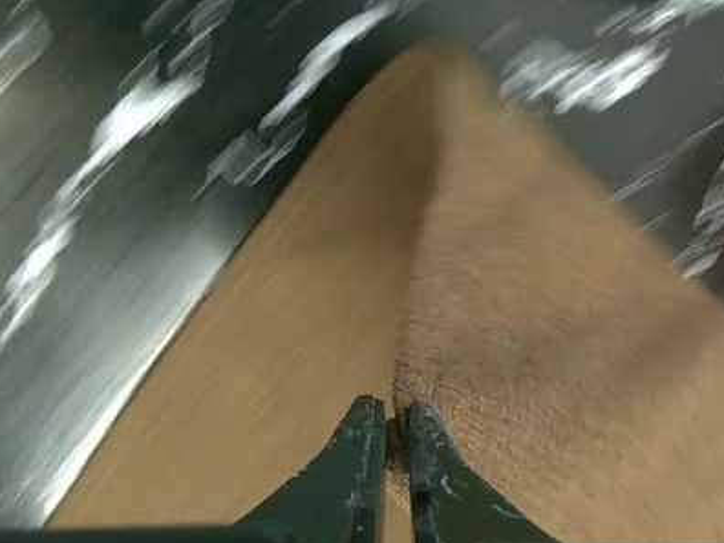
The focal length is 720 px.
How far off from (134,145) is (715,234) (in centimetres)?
26.4

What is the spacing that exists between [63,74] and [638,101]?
225 millimetres

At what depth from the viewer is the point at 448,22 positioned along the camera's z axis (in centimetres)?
27.0

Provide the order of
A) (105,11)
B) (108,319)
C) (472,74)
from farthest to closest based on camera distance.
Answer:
(472,74) → (108,319) → (105,11)

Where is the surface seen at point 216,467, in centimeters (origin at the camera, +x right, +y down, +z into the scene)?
(-5.7, 7.8, 28.1)

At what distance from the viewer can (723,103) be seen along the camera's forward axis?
0.319 meters

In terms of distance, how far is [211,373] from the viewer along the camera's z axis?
272 millimetres

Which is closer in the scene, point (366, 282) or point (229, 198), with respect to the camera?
point (229, 198)

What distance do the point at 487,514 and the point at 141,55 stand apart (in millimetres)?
204

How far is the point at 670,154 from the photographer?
31.7 centimetres

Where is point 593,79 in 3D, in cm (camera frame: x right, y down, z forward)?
(9.6, -7.9, 29.5)

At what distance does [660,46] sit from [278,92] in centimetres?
16.6

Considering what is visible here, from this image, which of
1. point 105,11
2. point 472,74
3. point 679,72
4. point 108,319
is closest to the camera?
point 105,11

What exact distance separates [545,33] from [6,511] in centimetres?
27.1

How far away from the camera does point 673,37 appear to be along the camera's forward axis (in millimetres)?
303

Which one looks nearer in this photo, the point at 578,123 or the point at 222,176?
the point at 222,176

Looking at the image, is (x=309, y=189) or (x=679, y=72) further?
(x=679, y=72)

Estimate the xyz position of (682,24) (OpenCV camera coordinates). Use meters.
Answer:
(0.137, -0.106, 0.303)

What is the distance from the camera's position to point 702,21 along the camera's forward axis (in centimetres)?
30.6

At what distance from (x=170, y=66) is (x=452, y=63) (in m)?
0.102

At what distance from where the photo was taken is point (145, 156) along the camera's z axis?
0.812 ft

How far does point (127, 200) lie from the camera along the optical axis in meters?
0.249

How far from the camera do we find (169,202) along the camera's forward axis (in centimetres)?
25.3
